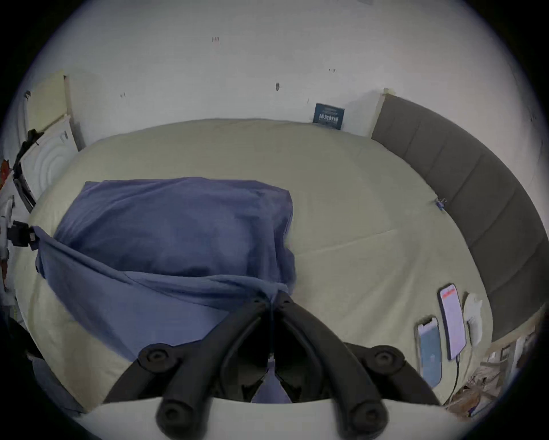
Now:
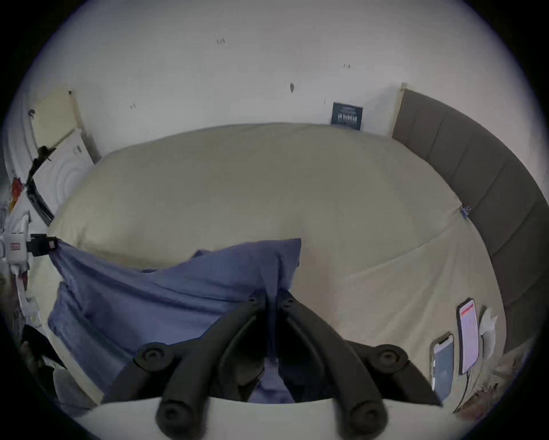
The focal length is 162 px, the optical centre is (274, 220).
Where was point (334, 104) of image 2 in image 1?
[317, 105]
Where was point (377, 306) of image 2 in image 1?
[353, 281]
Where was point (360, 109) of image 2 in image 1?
[342, 110]
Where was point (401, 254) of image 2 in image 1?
[375, 235]
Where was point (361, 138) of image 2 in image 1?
[341, 136]
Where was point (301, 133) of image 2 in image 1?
[282, 129]
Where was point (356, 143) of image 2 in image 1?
[334, 140]
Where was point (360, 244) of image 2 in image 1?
[334, 224]
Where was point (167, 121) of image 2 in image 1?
[154, 113]
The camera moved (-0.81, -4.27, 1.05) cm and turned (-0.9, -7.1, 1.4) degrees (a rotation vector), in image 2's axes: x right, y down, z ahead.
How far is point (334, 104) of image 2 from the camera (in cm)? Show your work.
Same point in image 1: (317, 105)
Lens distortion: too large to triangulate
Depth ≈ 66.7 cm
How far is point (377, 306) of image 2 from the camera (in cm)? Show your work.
Same point in image 1: (353, 281)
Lens distortion: too large to triangulate
Depth ≈ 19.0 cm
